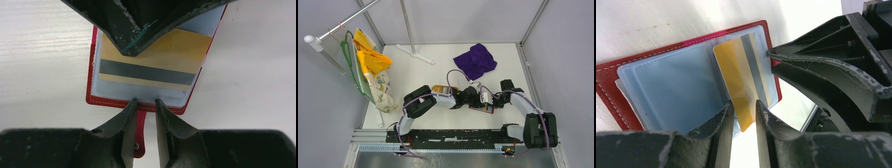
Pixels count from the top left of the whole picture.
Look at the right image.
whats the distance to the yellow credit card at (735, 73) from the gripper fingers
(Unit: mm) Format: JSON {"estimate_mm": 31}
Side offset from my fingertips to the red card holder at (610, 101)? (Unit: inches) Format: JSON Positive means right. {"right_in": -3.2}
